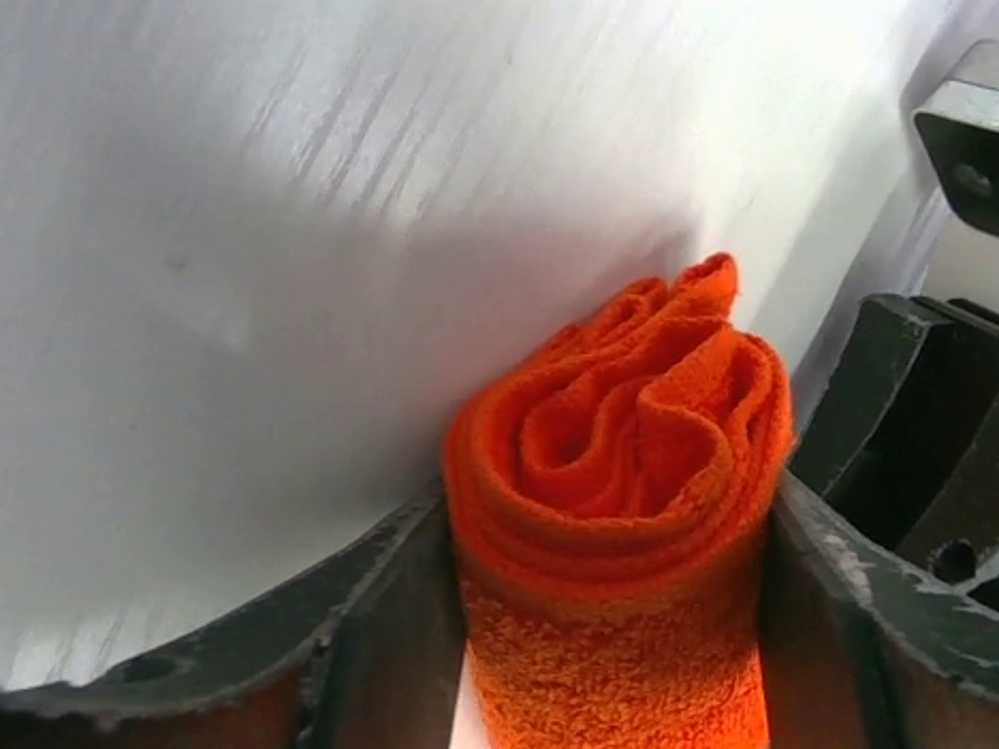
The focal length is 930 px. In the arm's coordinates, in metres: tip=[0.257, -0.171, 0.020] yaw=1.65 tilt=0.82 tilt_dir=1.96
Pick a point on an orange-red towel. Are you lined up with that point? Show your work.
Orange-red towel: pixel (617, 449)
Going straight down, the gripper lands at: (535, 436)
Gap right in the image ≈ -0.007 m, after correcting for the viewing angle (in raw pixels, the point is right of the landing spot)
Gap up in the image ≈ 0.018 m
Image right, in the arm's axes = (cos(yaw), sin(yaw)) = (cos(1.65), sin(1.65)) = (-0.079, 0.997)
Image up, in the arm's axes = (-sin(yaw), cos(yaw)) = (-0.997, -0.079)
Move = gap right × image right + gap up × image up = -0.007 × (-0.079, 0.997) + 0.018 × (-0.997, -0.079) = (-0.017, -0.008) m
Goal = tip + move = (0.257, -0.171) + (-0.017, -0.008) = (0.240, -0.179) m
Length of the move = √((-0.017)² + (-0.008)²) = 0.019 m
Lined up (within 0.02 m)? 0.019 < 0.02, so yes
